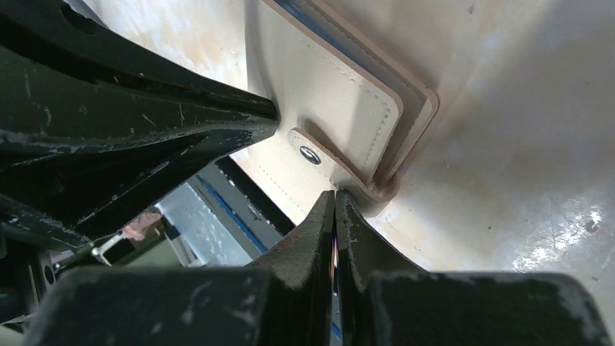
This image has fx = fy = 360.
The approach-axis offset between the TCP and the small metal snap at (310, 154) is 0.8 centimetres.
